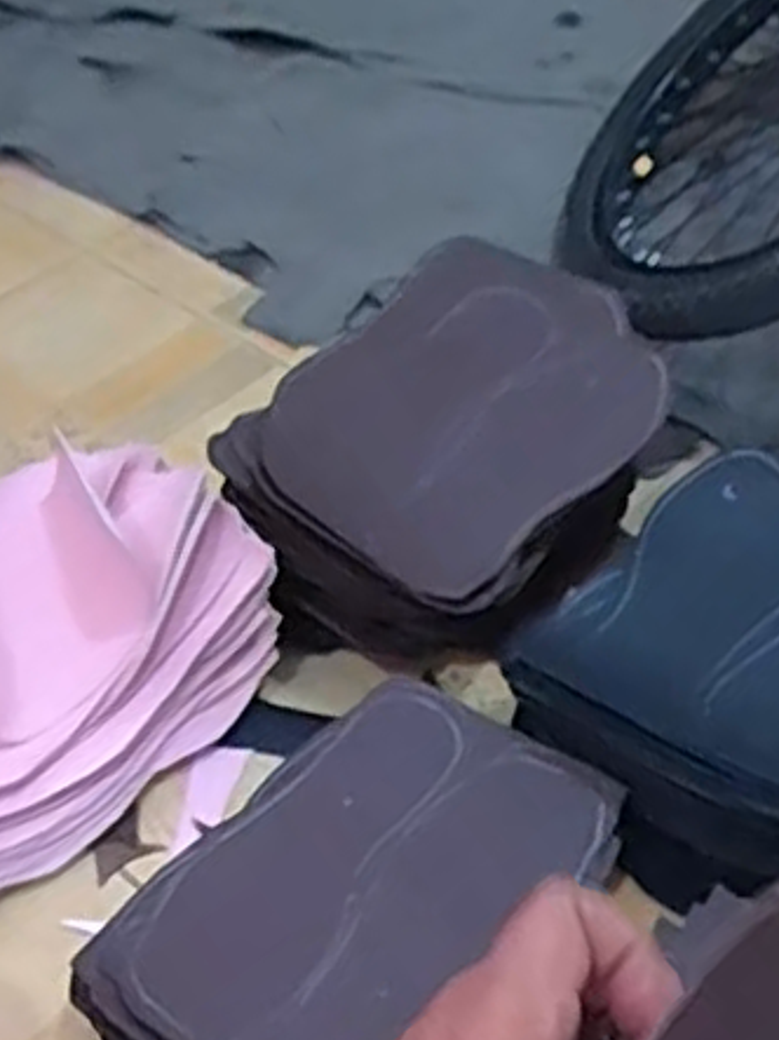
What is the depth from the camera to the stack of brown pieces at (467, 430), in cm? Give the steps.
Opposite edges: (277, 608), (628, 317)
Actual span across the line of sight ≈ 29.9 cm
Apparent span = √((628 − 277)² + (608 − 317)²) = 456 px
Focal length ≈ 1310 px
Depth = focal length × actual span / apparent span = 1310 × 29.9 / 456 = 85.9 cm
